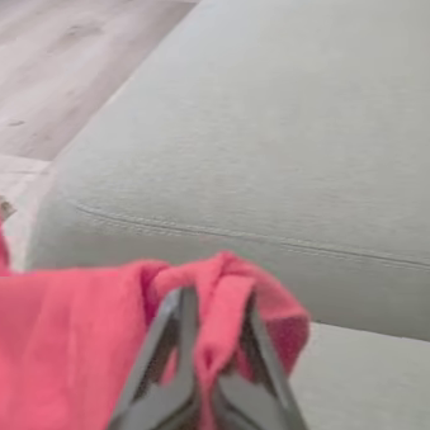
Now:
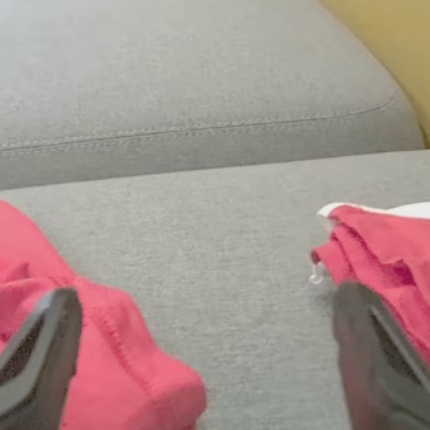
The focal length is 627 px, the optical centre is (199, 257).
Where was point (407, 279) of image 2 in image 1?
out of view
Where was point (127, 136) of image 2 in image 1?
[359, 254]
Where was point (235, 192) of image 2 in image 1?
out of view
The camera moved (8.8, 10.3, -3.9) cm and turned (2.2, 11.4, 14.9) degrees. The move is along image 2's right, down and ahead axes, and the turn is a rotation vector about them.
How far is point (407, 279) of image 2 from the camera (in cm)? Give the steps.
Match in image 1: out of view, so can't triangulate
Estimated depth ≈ 21.5 cm
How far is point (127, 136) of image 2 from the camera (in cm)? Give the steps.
Match in image 1: (359, 254)
Lens distortion: small
Corrected for the turn = (359, 254) rotated by (-2.2, -11.4, -14.9) degrees = (229, 254)
Disparity in y = 254 - 136 = 118 px
Pixels from centre = 254 - 257 = -3 px
Depth = (focal length × move down - pixels from centre × move ahead) / disparity = (627 × 10.3 - (-3) × (-3.9)) / 118 = (6458.1 - 11.7) / 118 = 6446.4 / 118 = 54.6 cm
